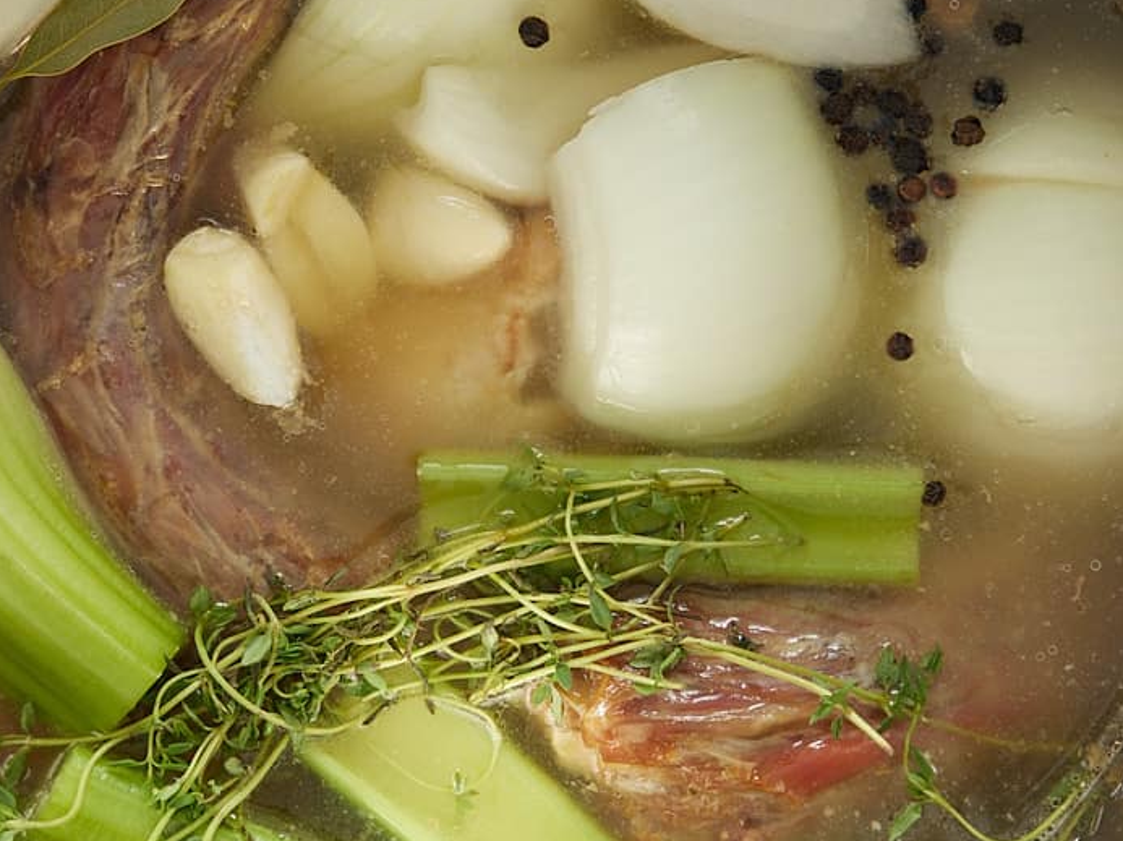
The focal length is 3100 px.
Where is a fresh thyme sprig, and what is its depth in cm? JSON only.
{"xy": [370, 655], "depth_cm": 37.8}
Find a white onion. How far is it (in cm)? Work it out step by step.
Position in the image: (702, 256)
Edge pixels: (691, 443), (717, 60)
Span in pixels = √((717 − 691)² + (443 − 60)²) = 384 px
Real span ≈ 4.7 cm
Depth = focal length × real span / span in pixels = 3100 × 4.7 / 384 = 37.9 cm
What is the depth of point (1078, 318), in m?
0.383
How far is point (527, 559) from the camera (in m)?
0.376
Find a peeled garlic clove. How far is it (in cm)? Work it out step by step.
Position in the image: (308, 235)
Edge pixels: (260, 143), (350, 320)
Span in pixels = √((350 − 260)² + (320 − 143)²) = 199 px
Real span ≈ 2.5 cm
Depth = focal length × real span / span in pixels = 3100 × 2.5 / 199 = 38.9 cm
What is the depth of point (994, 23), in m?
0.385
